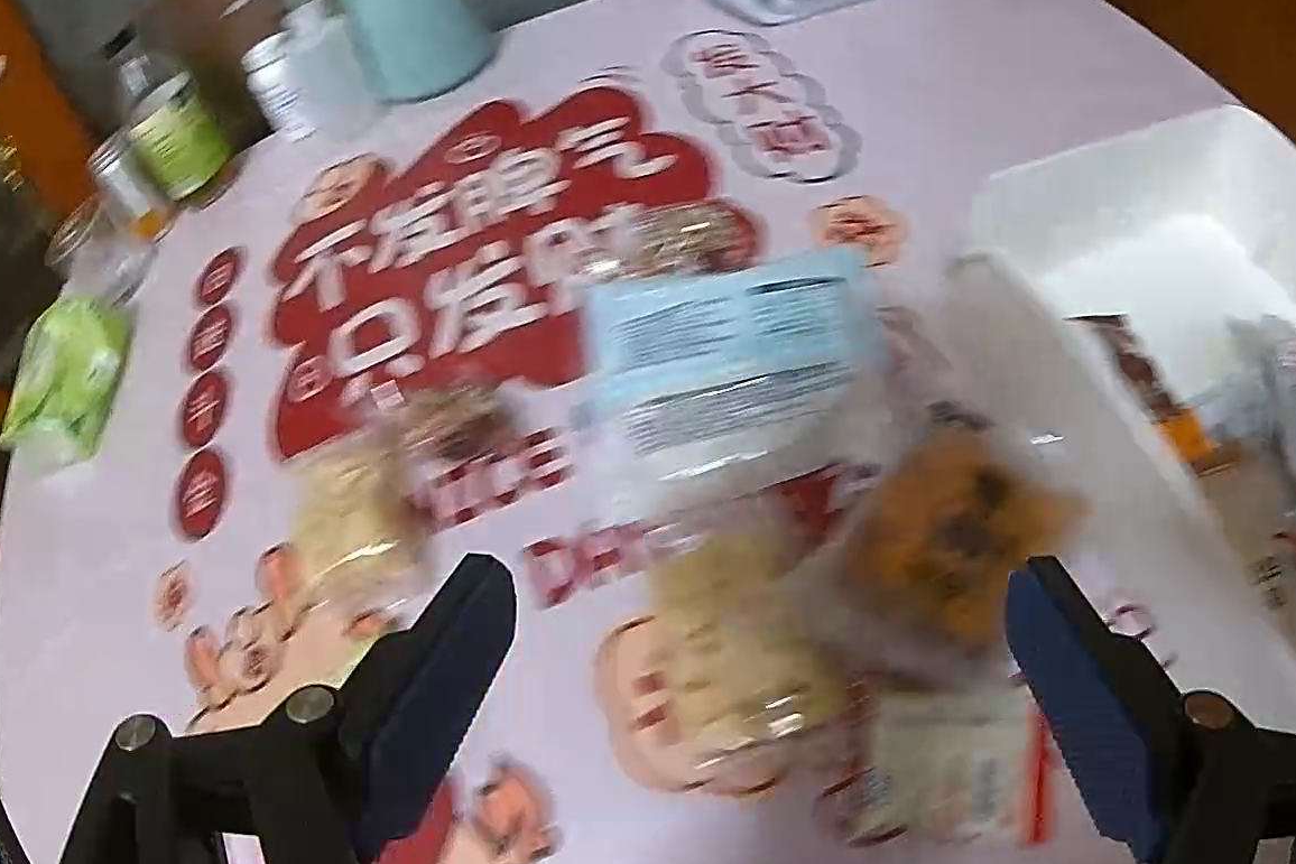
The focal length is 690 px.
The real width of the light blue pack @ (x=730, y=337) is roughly 14.3cm.
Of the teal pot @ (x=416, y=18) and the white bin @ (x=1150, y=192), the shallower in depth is the white bin.
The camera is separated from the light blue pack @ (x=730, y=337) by 32.4cm.
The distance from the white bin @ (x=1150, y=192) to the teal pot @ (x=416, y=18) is 55.6cm.
